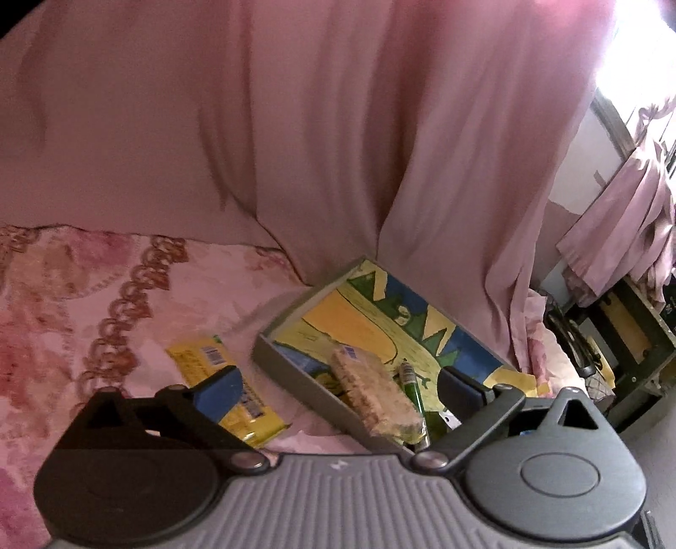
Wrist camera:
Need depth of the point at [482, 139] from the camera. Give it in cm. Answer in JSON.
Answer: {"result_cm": 43.3}
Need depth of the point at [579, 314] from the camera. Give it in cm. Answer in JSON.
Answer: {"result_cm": 76.2}
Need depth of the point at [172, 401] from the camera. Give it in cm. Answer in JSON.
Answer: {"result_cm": 8.3}
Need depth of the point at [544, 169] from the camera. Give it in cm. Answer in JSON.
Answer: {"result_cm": 38.4}
